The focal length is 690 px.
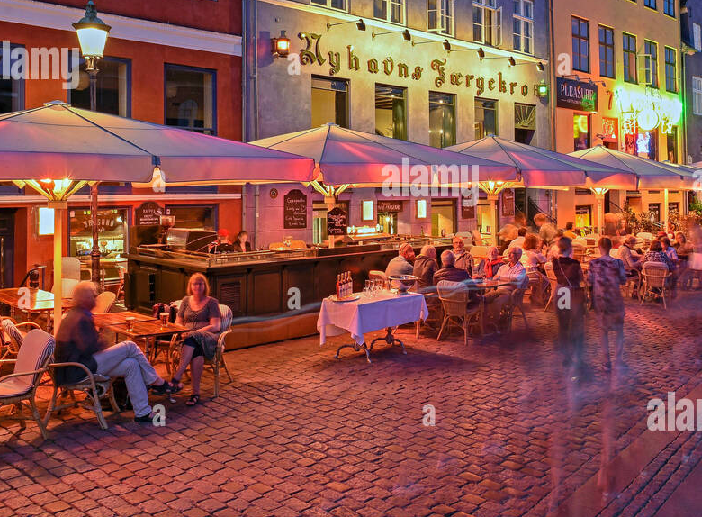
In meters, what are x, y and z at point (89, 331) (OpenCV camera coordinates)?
(-2.63, 0.72, 7.48)

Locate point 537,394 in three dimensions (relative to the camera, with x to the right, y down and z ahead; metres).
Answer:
(2.24, 1.62, 8.19)

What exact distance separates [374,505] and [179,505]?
1.47m

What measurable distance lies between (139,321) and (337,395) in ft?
8.88

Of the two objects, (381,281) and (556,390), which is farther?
(381,281)

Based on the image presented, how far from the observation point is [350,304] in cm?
976

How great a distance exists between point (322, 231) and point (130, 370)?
11.2 meters

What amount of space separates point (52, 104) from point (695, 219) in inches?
595

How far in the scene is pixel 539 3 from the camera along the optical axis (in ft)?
81.2

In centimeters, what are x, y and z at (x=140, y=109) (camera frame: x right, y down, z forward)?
(-443, -319, 1527)

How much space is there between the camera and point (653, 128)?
101ft

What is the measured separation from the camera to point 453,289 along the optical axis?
10.9 metres

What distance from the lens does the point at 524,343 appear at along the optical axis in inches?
433

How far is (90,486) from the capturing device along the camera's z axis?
597cm

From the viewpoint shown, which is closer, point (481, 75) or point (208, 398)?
point (208, 398)

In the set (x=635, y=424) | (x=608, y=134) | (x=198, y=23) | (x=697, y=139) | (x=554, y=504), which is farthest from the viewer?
(x=697, y=139)

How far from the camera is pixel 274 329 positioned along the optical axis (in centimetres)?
1142

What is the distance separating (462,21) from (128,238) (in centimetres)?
1317

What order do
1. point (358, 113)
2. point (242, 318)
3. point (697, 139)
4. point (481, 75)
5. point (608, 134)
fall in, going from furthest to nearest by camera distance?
point (697, 139) > point (608, 134) > point (481, 75) > point (358, 113) > point (242, 318)

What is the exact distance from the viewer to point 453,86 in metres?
21.8

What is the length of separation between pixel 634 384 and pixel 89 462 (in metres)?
6.16

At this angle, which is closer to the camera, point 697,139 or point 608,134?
point 608,134

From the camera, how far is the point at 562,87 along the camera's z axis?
25.4 m
